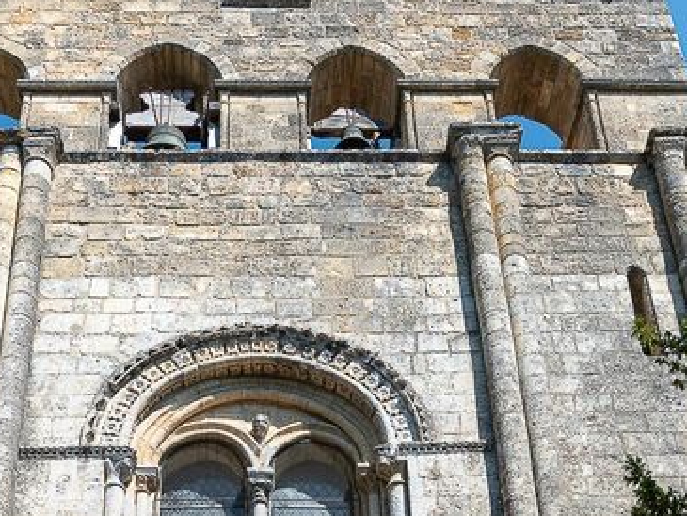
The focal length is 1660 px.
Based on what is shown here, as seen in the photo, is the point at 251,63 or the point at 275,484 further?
the point at 251,63

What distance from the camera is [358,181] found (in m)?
17.3

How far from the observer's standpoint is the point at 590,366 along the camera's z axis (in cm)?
1528

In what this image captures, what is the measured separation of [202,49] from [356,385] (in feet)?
18.8

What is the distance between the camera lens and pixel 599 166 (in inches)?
696

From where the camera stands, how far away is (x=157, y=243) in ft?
54.1

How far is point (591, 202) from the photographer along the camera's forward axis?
17.2 m

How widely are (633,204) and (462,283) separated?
2290 mm

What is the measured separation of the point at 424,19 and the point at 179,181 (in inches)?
168

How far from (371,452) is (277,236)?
2862 mm

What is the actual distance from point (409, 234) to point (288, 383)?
7.28ft

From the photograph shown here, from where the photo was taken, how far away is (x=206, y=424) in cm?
1508

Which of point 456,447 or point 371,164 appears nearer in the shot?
point 456,447

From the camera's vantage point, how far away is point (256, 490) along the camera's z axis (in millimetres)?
14587

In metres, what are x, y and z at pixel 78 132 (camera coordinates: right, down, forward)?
(-2.90, -1.37, 18.10)

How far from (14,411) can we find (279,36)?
269 inches

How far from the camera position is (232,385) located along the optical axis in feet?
50.4

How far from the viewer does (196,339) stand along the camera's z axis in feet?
50.5

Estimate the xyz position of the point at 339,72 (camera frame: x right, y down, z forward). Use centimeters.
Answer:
(-5, -218, 1960)

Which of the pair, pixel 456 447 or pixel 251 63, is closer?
pixel 456 447

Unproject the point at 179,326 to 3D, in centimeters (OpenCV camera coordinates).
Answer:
(-154, 65, 1558)
